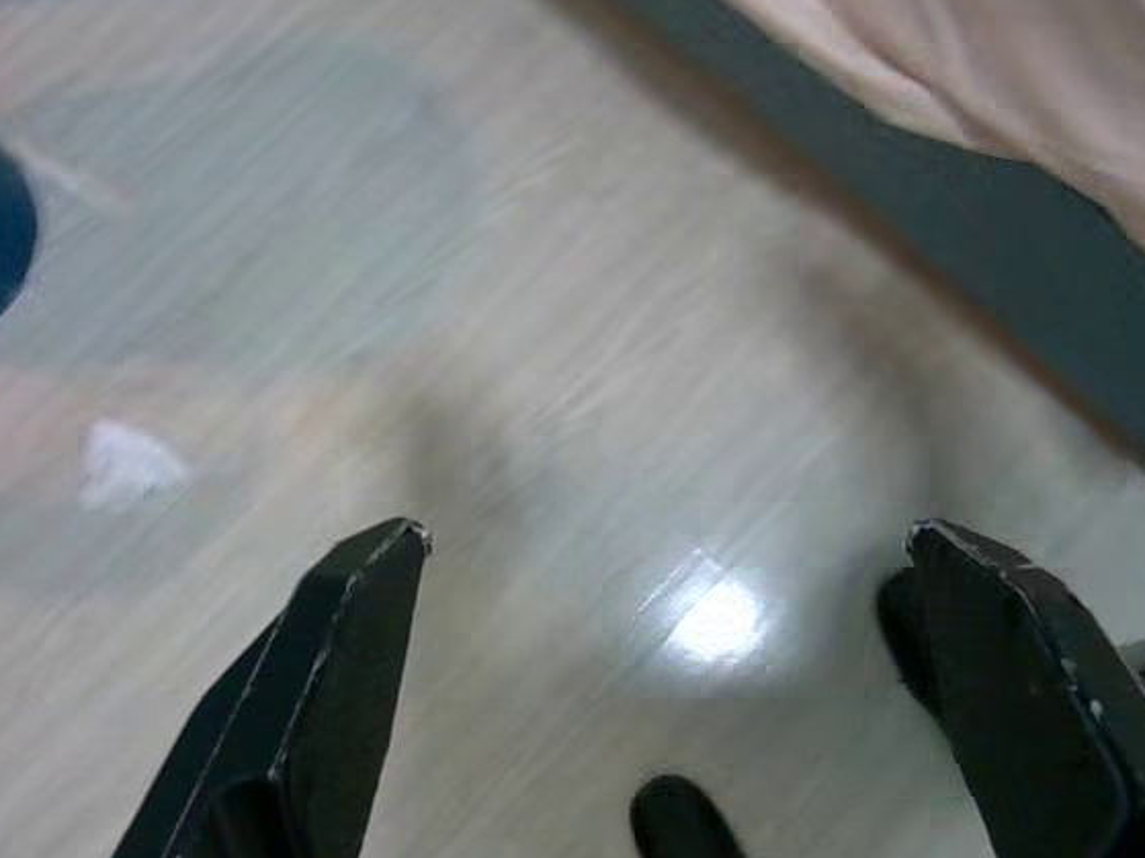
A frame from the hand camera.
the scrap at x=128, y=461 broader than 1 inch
Yep.
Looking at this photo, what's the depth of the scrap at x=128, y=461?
Somewhere near 70.7 centimeters.
